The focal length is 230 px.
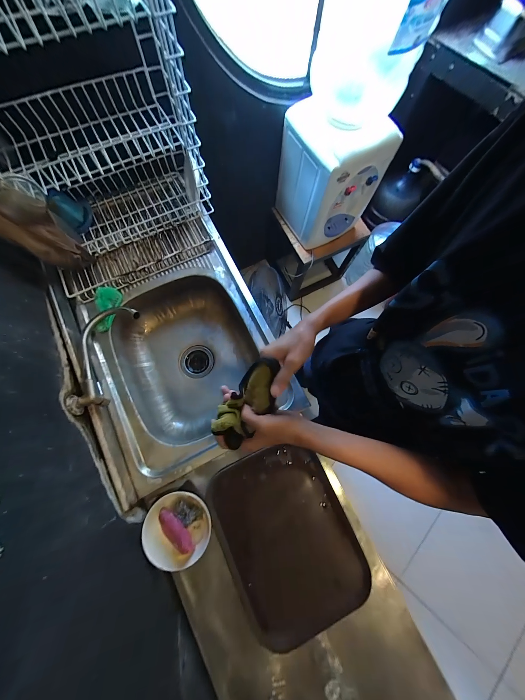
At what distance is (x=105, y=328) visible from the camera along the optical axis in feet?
2.109

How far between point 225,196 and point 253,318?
0.925m

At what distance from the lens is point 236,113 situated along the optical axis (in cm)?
83.1

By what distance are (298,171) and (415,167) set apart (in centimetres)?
71.2

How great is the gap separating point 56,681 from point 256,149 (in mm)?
1593

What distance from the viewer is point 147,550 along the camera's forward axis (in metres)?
0.504

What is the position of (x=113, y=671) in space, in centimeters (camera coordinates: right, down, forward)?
(-27.6, 59.4, 43.0)

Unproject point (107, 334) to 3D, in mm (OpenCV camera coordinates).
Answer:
(-451, -44, 675)

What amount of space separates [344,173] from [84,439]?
3.523 ft

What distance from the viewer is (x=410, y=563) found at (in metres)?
1.250

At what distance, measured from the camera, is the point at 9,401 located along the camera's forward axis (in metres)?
0.394

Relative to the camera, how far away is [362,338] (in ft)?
1.528

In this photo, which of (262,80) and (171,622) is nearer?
(171,622)

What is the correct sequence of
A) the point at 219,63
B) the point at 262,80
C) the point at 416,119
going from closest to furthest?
the point at 219,63
the point at 262,80
the point at 416,119

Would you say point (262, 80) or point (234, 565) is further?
point (262, 80)

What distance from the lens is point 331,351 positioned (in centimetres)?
55.5

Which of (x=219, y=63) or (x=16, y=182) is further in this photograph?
(x=219, y=63)

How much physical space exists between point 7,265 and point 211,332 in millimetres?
508

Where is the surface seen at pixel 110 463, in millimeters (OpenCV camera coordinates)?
(-343, 257, 527)

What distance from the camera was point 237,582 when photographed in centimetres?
55.3

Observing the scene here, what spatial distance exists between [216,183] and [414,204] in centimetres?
106.0

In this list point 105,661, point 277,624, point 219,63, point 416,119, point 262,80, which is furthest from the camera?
point 416,119

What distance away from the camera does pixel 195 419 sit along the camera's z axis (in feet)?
2.358
